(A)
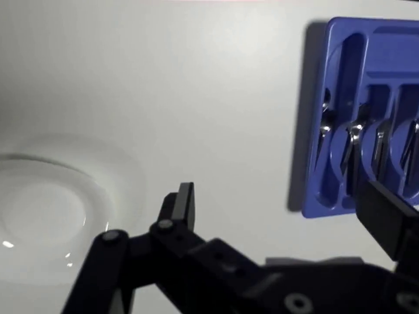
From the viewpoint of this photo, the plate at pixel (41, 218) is 49.3 centimeters away.
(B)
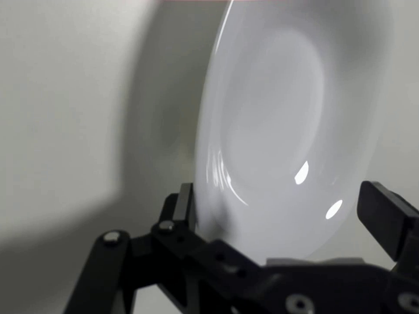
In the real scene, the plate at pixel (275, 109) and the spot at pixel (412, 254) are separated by 14.4 centimeters, point to point.
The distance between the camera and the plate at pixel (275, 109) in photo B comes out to 21.8 centimeters.
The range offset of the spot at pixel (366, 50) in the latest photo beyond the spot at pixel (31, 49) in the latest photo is 11.7 centimeters.
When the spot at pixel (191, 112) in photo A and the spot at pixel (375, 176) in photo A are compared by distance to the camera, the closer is the spot at pixel (191, 112) in photo A.
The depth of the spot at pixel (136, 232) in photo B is 17.1 centimeters.
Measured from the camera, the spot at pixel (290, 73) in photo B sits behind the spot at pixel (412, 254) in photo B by 12.9 centimeters.
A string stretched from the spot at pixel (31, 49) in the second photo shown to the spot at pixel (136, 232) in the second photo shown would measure 10.4 centimeters.
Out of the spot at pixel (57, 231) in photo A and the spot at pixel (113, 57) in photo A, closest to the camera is the spot at pixel (113, 57) in photo A.
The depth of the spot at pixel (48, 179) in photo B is 13.4 centimeters.
